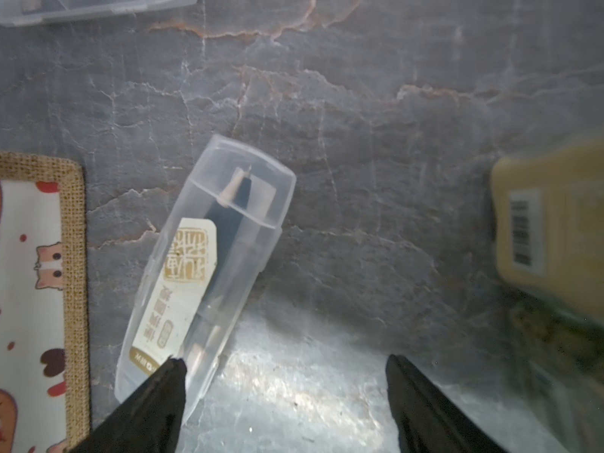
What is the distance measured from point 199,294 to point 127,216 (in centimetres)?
6.5

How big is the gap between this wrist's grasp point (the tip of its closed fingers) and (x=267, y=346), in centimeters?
2.6

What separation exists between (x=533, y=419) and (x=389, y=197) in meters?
0.093

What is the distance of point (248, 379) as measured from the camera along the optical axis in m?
0.121

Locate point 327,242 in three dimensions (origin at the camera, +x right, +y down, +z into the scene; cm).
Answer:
(1.1, 0.6, 11.1)

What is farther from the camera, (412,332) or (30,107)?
(30,107)

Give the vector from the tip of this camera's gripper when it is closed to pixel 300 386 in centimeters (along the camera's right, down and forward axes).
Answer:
(0.5, 1.8, 2.1)

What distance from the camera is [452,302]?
0.103m

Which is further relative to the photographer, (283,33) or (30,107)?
(30,107)

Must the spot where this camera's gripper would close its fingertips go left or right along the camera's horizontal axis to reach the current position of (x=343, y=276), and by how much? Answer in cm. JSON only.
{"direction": "right", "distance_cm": 2.3}

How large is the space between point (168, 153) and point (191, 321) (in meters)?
0.076

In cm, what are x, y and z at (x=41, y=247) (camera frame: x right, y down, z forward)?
(-14.1, 1.1, 12.8)

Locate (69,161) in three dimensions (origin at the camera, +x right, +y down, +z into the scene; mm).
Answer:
(-125, -33, 128)

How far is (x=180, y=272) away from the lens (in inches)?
4.12

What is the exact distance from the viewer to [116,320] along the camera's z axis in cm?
13.6

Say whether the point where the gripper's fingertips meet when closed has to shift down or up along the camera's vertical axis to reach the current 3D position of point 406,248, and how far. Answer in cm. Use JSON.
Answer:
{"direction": "up", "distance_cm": 4.2}

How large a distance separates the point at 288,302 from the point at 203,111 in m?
0.093

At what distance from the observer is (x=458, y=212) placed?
101 mm

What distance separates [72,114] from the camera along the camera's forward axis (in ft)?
0.433

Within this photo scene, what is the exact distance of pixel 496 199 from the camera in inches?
3.63

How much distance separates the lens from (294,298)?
115mm

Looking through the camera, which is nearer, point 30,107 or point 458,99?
point 458,99

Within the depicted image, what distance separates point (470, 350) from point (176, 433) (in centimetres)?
11.2

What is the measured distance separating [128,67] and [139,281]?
10.3cm

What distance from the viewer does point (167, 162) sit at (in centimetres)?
12.3
